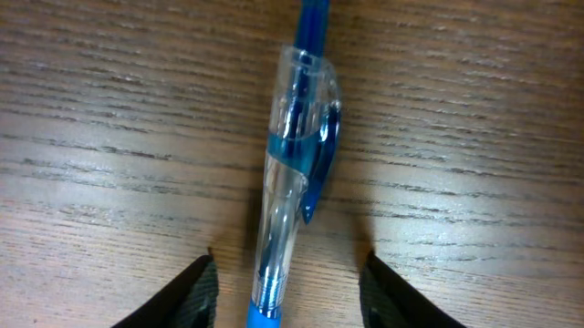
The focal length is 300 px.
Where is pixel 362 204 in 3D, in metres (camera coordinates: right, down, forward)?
(0.020, 0.012, 0.086)

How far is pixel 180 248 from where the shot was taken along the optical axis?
0.325 ft

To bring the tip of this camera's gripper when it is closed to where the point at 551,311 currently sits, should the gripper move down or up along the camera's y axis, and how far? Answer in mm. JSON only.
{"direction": "down", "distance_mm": 20}

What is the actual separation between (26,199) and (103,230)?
0.024 metres

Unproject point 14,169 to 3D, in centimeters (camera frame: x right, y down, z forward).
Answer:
(-8.1, 0.2, 8.6)

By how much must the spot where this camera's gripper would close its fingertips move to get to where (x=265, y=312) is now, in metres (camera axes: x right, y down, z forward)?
(-0.008, 0.015, 0.001)

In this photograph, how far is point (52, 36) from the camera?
66 mm

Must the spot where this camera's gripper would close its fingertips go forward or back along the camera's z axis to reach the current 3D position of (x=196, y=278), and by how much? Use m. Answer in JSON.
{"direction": "back", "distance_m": 0.020}

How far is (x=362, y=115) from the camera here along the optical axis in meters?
0.073

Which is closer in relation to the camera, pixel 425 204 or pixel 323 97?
pixel 323 97

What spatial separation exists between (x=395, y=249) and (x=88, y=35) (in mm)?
101

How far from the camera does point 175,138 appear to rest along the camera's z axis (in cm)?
7.8

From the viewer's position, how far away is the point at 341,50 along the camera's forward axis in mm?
65

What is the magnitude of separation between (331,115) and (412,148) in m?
0.025

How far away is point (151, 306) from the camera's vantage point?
6.2cm

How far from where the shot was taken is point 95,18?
64 mm

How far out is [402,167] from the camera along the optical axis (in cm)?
7.9

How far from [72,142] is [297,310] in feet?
0.309

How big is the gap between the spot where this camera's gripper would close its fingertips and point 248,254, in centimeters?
1.5

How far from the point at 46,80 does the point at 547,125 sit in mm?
123

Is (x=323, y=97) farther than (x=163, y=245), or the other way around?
(x=163, y=245)

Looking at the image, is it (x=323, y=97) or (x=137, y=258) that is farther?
(x=137, y=258)

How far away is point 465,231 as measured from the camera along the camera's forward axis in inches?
3.54

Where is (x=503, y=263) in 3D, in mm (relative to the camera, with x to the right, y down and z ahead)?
(69, 33, 96)
